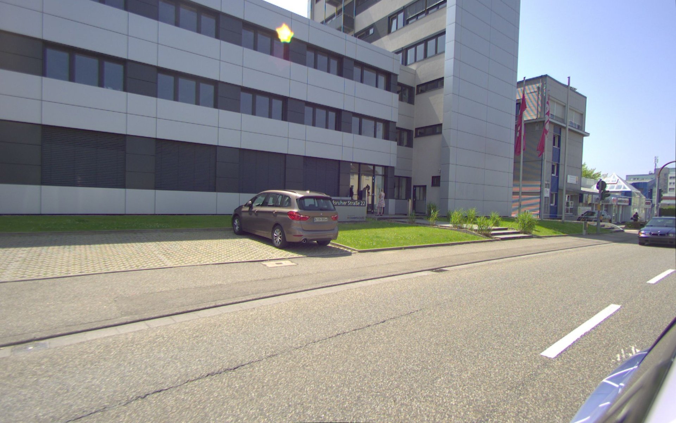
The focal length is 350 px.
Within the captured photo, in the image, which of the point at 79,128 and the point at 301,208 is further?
the point at 79,128

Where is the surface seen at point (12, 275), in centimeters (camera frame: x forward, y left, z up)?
(593, 545, -111)

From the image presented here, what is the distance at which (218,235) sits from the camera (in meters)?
11.6

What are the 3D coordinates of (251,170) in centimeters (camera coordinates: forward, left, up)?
(1882, 440, 190)

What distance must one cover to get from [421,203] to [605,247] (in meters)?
15.4

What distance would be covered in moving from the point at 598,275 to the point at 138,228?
12.9 metres

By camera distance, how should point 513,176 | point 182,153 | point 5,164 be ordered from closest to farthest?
1. point 5,164
2. point 182,153
3. point 513,176

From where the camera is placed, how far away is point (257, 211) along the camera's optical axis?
10.9 meters

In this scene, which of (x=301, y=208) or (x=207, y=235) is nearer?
(x=301, y=208)

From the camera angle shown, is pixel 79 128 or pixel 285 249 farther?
pixel 79 128

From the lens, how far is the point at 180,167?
54.5ft

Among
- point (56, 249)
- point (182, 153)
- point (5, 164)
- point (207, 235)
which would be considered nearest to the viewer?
point (56, 249)

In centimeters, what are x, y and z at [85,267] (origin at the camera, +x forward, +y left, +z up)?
(673, 477, -111)

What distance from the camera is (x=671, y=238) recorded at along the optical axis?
15.5m

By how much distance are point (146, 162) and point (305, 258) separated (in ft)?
35.2

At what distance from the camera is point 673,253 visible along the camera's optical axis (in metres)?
12.9

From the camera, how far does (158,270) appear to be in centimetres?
679

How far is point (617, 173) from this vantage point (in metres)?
54.0

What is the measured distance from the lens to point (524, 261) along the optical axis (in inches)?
390

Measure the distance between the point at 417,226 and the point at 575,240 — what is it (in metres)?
7.41

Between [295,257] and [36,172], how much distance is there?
1168cm

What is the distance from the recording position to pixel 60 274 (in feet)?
20.1

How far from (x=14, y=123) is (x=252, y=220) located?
1005 cm
